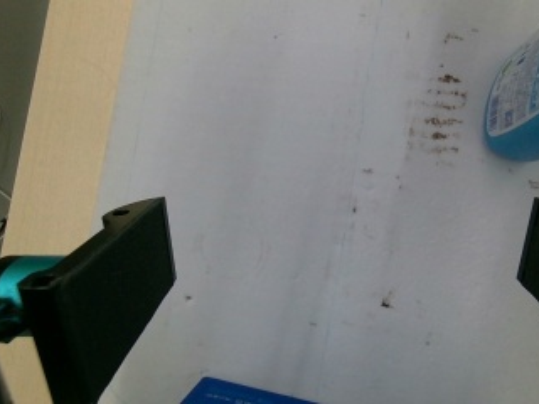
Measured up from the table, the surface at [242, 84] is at 0.0cm.
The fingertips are 17.2cm off the table.
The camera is 28.6cm above the table.
